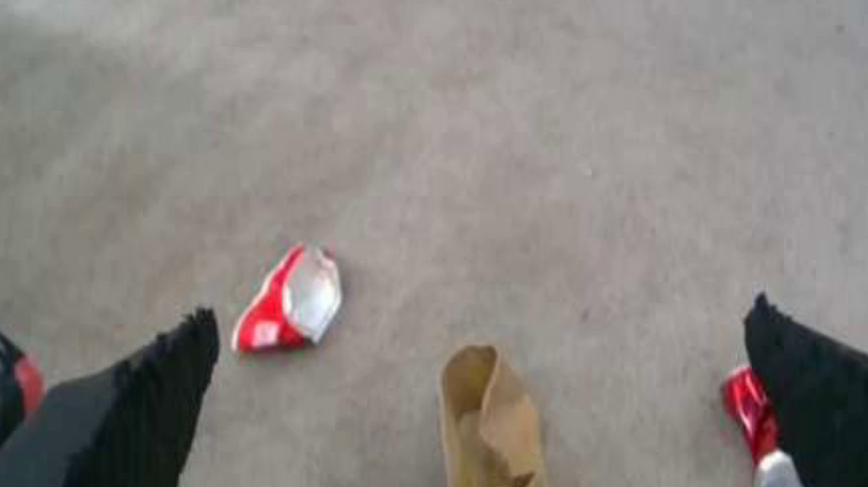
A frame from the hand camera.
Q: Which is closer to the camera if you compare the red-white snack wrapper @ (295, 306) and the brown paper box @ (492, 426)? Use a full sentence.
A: Of the red-white snack wrapper @ (295, 306) and the brown paper box @ (492, 426), the lower depth value goes to the brown paper box.
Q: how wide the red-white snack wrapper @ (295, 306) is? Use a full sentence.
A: The red-white snack wrapper @ (295, 306) measures 0.097m across.
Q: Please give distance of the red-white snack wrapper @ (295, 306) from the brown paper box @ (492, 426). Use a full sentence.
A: From the red-white snack wrapper @ (295, 306) to the brown paper box @ (492, 426) it is 0.284m.
